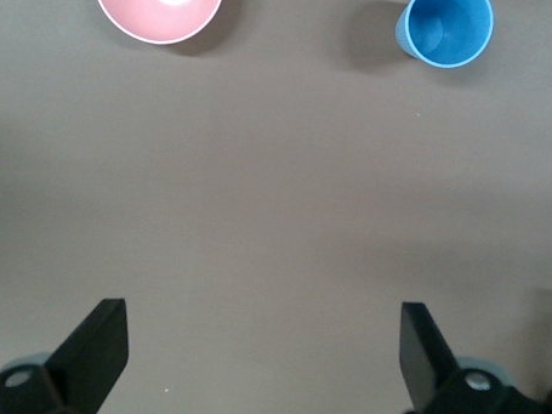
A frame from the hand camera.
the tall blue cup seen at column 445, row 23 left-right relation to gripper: right
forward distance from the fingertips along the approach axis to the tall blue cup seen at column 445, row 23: 15.1in
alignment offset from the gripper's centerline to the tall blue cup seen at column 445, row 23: right 7.1in; up 5.9in
